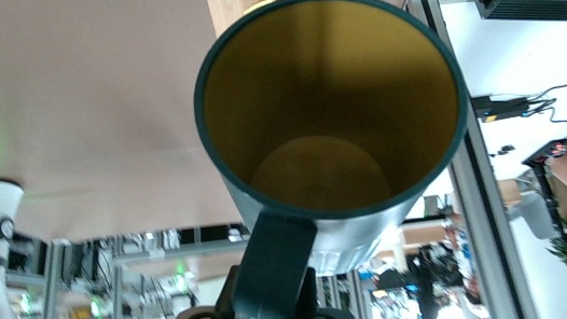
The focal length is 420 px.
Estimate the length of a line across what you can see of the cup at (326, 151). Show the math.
Physical size ≈ 7.7 cm
Edges: (221, 174), (465, 123)
Apparent size = sqrt((465 - 221)^2 + (174 - 123)^2) = 249 px
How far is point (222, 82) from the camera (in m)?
0.160
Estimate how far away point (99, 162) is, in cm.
101.5
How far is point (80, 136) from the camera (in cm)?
88.1
